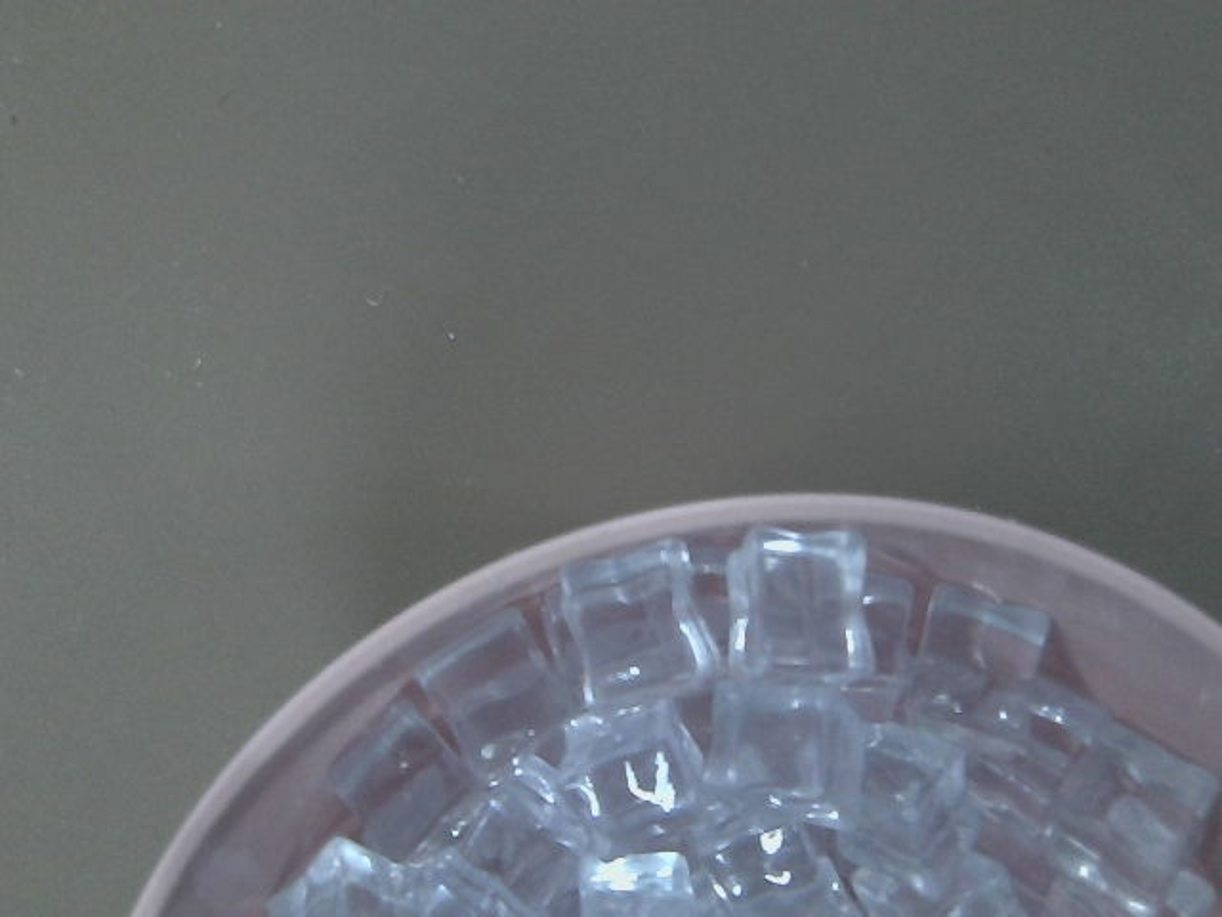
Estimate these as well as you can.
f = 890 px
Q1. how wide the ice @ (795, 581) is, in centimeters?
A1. Around 2.3 cm.

